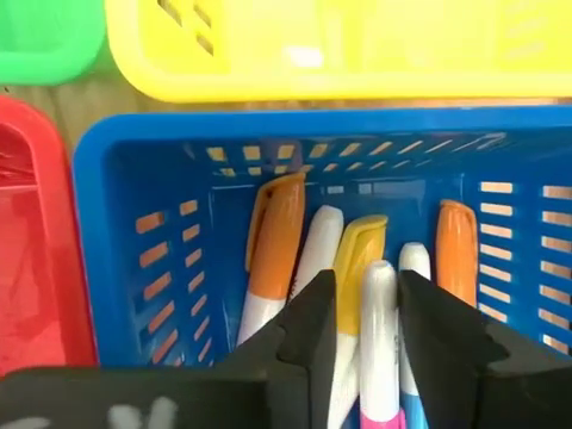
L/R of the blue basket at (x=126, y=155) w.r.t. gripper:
Left
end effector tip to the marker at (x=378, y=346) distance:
1.8 centimetres
